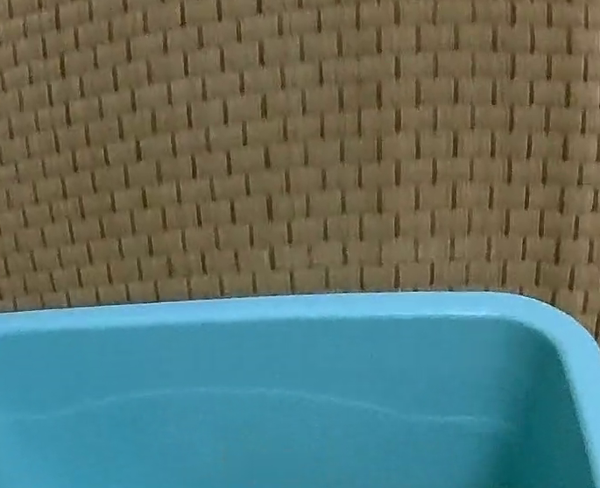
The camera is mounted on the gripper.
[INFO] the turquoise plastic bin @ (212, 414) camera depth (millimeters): 236
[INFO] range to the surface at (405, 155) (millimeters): 289
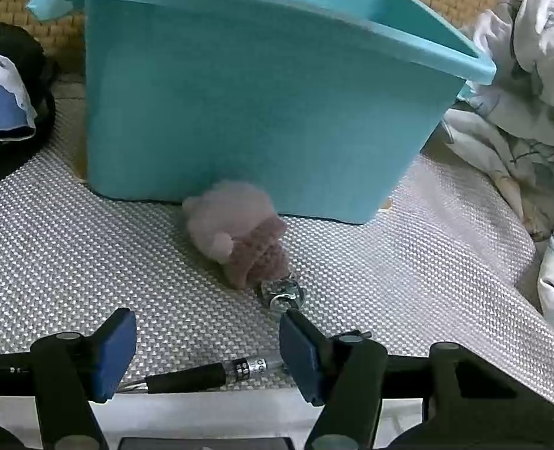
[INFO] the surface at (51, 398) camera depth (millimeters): 69
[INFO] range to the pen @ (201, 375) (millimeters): 194
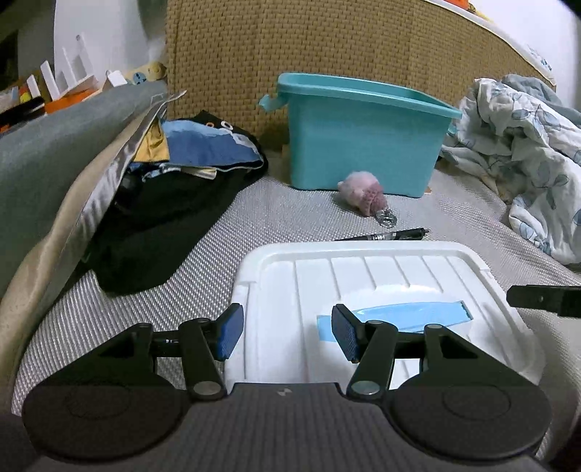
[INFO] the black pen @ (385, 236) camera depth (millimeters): 289
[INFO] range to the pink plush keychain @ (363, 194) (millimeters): 317
